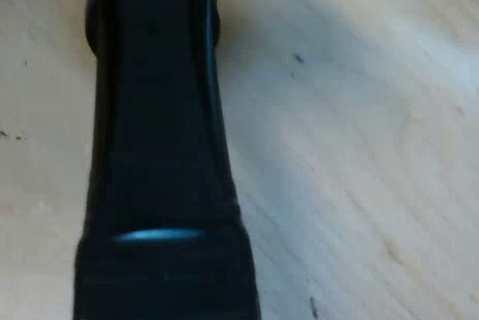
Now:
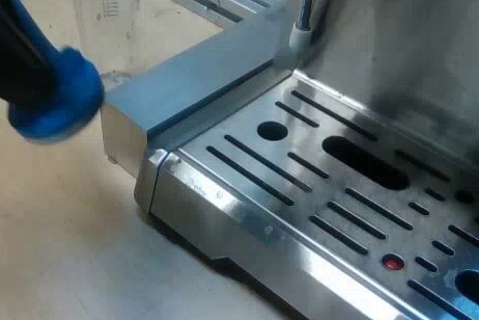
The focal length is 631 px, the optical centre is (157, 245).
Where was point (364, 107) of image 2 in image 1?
out of view
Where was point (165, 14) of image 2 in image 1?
out of view
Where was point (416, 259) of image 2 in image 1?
out of view
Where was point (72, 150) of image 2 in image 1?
out of view
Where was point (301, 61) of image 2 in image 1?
out of view
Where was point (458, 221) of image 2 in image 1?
out of view
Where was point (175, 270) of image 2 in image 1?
out of view
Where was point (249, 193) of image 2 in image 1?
out of view
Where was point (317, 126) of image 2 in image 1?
out of view
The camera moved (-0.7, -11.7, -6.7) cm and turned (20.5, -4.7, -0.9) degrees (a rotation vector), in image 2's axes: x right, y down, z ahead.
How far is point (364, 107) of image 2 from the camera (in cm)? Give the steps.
In image 1: out of view, so can't triangulate
Depth ≈ 40.5 cm
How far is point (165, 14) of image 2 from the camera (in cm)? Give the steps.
In image 1: out of view, so can't triangulate
Depth ≈ 59.6 cm
